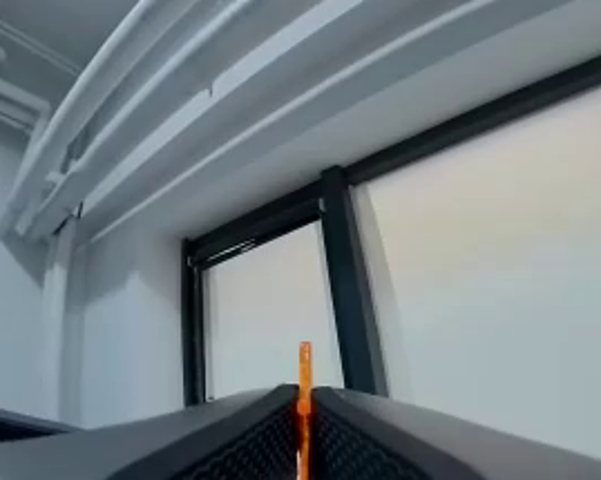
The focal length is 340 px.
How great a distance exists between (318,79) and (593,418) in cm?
125.7

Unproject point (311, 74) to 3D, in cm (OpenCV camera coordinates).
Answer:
(3.3, -54.7, 104.5)

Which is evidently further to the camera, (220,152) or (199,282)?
(199,282)

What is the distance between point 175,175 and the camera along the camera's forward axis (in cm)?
145.1

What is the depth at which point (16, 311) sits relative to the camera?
67.72 inches

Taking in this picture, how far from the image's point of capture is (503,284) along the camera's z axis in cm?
84.5

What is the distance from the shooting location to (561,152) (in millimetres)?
803

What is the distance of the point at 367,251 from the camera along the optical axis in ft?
3.742

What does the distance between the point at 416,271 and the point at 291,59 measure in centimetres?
78.6

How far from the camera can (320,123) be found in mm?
982

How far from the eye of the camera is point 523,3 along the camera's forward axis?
25.54 inches

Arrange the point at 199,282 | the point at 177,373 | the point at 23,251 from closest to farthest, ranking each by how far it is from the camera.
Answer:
the point at 177,373, the point at 199,282, the point at 23,251

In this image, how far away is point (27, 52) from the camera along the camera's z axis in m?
1.856

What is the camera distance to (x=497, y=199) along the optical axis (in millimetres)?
903

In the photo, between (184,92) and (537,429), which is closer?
(537,429)

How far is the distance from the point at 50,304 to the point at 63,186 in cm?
66.9

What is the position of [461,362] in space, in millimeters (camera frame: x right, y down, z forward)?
(453, 353, 872)

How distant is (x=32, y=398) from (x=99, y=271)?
0.899 metres

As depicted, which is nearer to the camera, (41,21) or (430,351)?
(430,351)

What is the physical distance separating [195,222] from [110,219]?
0.642 metres

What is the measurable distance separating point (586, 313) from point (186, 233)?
1608 millimetres

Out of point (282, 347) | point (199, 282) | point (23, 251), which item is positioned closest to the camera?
point (282, 347)

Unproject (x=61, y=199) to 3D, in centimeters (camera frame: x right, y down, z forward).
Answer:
(-118.9, -19.2, 149.0)
